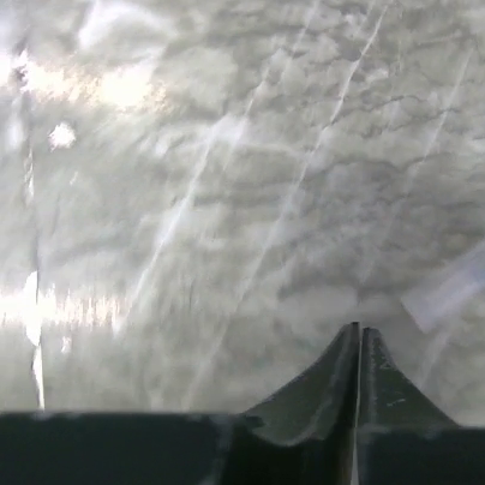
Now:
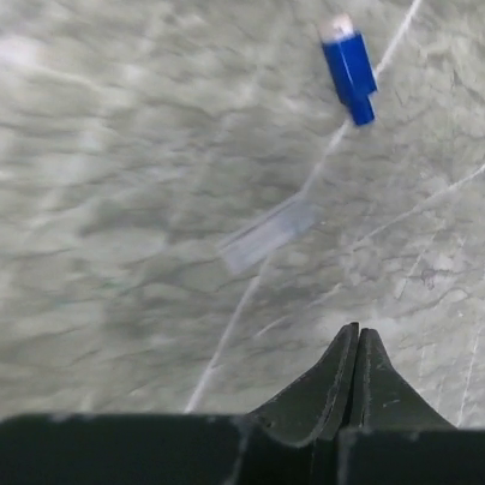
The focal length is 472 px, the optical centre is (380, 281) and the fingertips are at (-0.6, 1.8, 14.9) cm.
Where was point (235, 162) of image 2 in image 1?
[422, 212]
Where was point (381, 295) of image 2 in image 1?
out of view
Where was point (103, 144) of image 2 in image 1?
[300, 207]
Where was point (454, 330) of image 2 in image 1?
out of view
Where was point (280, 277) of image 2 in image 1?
[470, 332]
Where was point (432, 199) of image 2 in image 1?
out of view
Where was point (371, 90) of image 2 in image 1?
out of view
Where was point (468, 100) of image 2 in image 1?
out of view
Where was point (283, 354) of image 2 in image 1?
[474, 413]
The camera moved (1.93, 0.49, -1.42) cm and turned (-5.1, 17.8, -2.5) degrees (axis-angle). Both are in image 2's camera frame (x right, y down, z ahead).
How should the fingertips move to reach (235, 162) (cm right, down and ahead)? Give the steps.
In image 1: (422, 212)
Lens distortion: small
With the camera's turn undone = (422, 212) rotated by (5.1, -17.8, 2.5) degrees = (277, 165)
Parallax in x = 277 - 235 = 42 px
Pixels from centre = 277 - 380 = -103 px
Depth = (focal length * move right - pixels from centre * move ahead) / parallax = (472 * 1.93 - (-103) * (-1.42)) / 42 = (910.96 - 146.26) / 42 = 764.7 / 42 = 18.2 cm
Right of the camera = (x - centre x) * depth / focal length = (235 - 380) * 18.2 / 472 = -5.6 cm
Down from the camera = (y - centre y) * depth / focal length = (162 - 281) * 18.2 / 472 = -4.6 cm
From the fingertips = (right, down, depth) - fingertips = (-5.6, -4.6, 18.2) - (-0.6, 1.8, 14.9) = (-5.0, -6.4, 3.3) cm
Between the fingers? no
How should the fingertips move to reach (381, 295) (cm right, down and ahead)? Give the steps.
In image 1: out of view, so can't triangulate
Estimated depth: about 23.7 cm
Right of the camera = (x - centre x) * depth / focal length = (381 - 380) * 23.7 / 472 = 0.1 cm
Down from the camera = (y - centre y) * depth / focal length = (295 - 281) * 23.7 / 472 = 0.7 cm
From the fingertips = (right, down, depth) - fingertips = (0.1, 0.7, 23.7) - (-0.6, 1.8, 14.9) = (0.7, -1.1, 8.8) cm
Between the fingers? no
